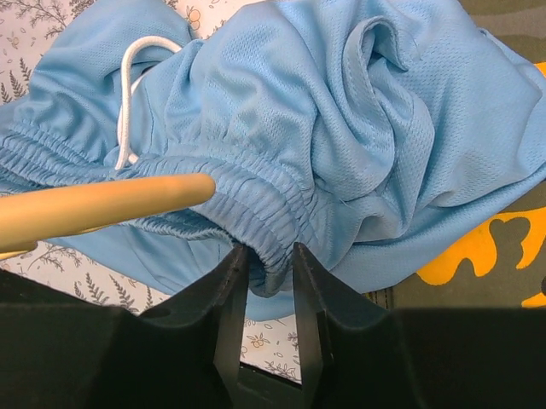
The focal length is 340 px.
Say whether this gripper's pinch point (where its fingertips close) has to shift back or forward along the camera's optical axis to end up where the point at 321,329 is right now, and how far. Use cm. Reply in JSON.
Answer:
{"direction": "back", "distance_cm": 9.2}

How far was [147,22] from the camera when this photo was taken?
24.4cm

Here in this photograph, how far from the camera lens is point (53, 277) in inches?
13.38

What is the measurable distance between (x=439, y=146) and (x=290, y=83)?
0.234ft

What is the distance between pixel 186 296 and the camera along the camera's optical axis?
0.086m

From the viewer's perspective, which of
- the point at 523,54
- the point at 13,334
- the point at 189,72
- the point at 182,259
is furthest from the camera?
the point at 182,259

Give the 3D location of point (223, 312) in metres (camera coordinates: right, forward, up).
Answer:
(-0.011, 0.076, -0.024)

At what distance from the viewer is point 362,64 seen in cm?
13.7

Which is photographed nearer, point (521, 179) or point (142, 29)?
point (521, 179)

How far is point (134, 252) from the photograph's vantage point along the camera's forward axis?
0.939 feet

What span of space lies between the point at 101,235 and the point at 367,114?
0.835ft

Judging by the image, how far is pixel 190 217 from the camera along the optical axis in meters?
0.178

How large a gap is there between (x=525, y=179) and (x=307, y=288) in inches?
5.01

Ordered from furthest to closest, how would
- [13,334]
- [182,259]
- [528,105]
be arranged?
[182,259] → [528,105] → [13,334]

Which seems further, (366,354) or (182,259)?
(182,259)

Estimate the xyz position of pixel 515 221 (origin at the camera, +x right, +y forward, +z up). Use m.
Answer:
(0.128, 0.175, -0.007)

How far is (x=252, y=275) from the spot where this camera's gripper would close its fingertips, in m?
0.014

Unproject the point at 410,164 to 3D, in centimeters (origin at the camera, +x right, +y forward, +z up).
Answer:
(5.9, 14.4, 1.9)

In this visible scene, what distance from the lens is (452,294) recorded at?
17.5 cm

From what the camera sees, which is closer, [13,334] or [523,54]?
[13,334]

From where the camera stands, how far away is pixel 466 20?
0.146 m

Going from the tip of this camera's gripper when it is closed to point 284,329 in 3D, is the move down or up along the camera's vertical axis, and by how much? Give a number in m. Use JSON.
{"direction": "down", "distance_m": 0.075}

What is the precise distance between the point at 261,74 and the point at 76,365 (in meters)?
0.154

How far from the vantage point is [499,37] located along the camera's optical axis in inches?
6.72

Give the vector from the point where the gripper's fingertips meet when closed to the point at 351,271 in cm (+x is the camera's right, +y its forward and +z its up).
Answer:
(4.3, 3.0, -1.5)

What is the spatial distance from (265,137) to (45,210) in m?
0.098

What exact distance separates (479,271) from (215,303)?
0.157 meters
